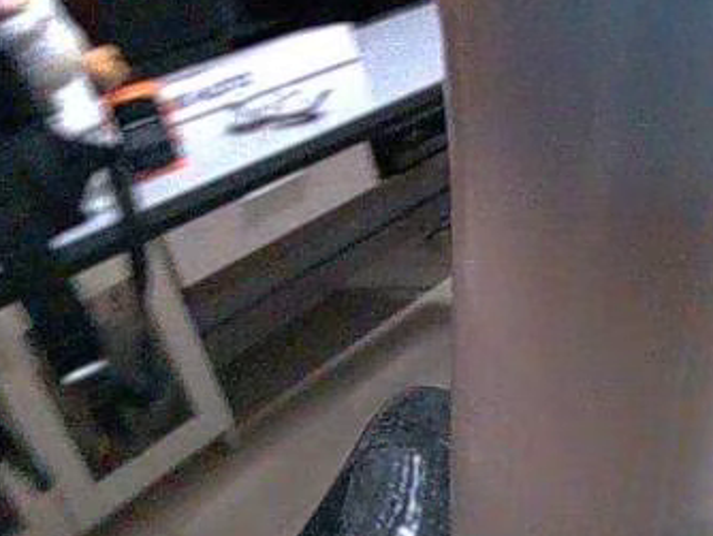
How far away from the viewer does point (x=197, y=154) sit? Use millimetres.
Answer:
911
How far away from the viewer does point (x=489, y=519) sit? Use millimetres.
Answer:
56
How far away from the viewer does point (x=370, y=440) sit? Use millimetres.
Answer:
70
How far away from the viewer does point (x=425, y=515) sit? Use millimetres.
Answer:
62
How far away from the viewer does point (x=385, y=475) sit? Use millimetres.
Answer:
66
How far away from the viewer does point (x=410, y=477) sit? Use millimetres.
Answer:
65
